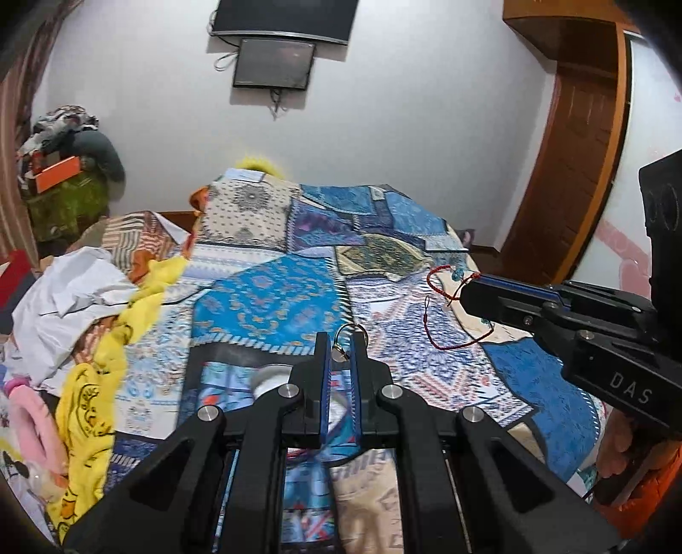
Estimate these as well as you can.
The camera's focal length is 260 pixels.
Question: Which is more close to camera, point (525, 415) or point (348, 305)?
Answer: point (525, 415)

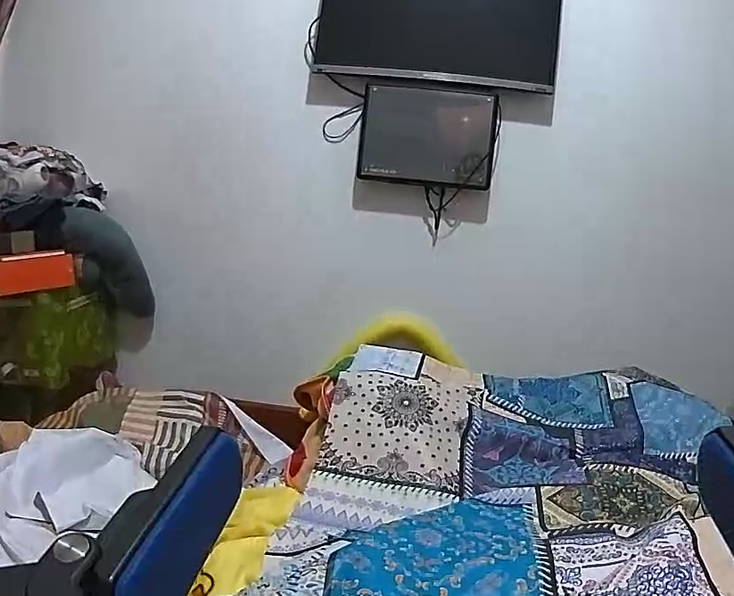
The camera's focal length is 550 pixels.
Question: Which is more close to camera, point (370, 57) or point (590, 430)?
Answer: point (590, 430)

